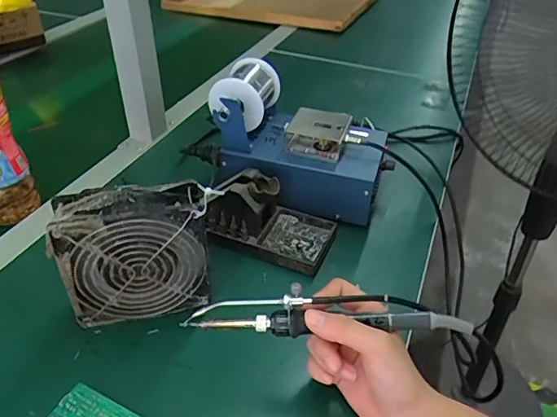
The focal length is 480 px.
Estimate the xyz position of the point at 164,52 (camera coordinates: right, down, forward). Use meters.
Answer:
(-0.326, -0.444, 1.368)

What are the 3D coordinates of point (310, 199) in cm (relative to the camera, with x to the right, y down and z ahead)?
(3.7, -1.0, 55.6)

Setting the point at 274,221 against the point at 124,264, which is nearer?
the point at 124,264

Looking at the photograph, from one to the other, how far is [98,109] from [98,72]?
0.273 ft

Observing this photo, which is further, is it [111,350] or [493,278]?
[493,278]

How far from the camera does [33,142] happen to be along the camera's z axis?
103.7cm

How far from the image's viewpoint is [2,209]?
0.563m

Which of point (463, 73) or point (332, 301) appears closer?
point (332, 301)

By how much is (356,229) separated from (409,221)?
7.7 cm

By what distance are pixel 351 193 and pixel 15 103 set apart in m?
0.812

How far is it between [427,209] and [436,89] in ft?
1.227

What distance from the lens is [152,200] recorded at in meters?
0.396

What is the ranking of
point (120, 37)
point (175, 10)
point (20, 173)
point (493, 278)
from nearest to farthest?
point (20, 173) < point (120, 37) < point (175, 10) < point (493, 278)

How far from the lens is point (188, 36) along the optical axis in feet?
4.225

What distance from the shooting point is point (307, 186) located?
541 mm

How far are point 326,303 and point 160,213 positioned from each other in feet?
0.485

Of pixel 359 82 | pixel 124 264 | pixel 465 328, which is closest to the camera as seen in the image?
pixel 465 328

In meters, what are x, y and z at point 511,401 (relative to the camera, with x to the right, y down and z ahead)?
(0.619, 0.511, 1.276)

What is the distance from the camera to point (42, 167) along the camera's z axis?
1.059 m

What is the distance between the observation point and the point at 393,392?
0.333 meters

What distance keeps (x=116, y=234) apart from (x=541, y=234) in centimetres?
75.4

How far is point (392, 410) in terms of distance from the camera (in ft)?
1.102

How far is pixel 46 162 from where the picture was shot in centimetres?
106.3
